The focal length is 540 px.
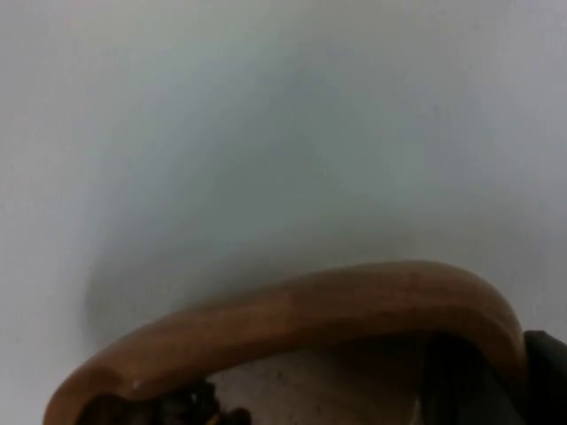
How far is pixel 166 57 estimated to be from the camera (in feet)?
0.435

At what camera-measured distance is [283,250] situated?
140 millimetres

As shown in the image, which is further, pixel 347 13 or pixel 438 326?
pixel 347 13

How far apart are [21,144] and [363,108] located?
0.278ft

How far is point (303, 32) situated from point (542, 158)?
71 mm

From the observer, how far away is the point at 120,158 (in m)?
0.134

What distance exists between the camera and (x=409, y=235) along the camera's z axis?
0.467 feet

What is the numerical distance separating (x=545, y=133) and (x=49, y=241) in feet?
0.426

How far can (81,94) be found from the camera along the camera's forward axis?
0.132m

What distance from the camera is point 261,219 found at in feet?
0.455

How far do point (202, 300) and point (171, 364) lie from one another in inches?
1.48

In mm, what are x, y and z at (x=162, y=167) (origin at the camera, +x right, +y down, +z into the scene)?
(-30, -15, 135)

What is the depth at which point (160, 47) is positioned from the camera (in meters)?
0.132

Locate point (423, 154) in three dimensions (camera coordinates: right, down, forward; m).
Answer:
(0.036, -0.019, 0.141)

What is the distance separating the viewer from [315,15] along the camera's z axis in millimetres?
135

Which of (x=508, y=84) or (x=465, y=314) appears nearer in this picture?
(x=465, y=314)

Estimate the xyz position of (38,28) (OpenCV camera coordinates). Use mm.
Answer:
(-58, -47, 130)

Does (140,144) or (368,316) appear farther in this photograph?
(140,144)

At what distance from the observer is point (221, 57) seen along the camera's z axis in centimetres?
13.4

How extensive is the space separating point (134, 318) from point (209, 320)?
42 millimetres

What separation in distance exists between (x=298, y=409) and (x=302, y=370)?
1.1 cm
